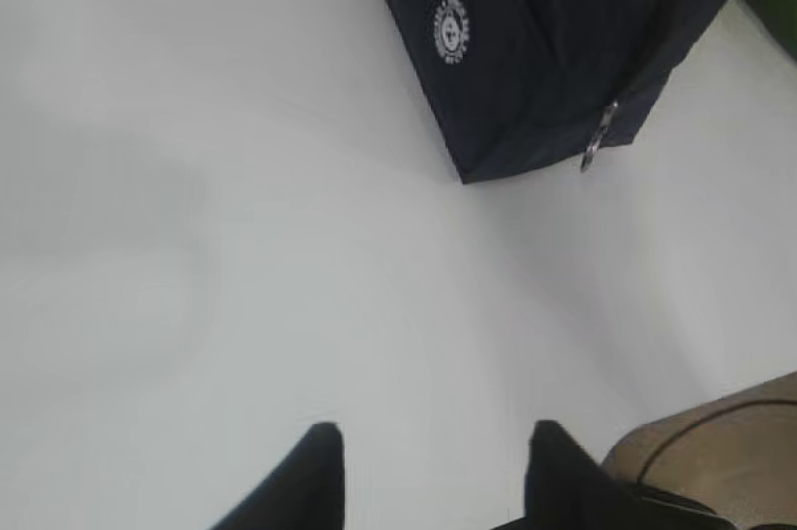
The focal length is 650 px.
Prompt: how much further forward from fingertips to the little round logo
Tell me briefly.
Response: Around 28.8 cm forward.

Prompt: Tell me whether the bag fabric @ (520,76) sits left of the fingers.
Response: No.

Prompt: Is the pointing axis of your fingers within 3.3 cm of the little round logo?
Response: No.

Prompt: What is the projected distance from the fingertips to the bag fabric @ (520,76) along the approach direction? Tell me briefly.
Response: The bag fabric @ (520,76) is 24.2 cm ahead.

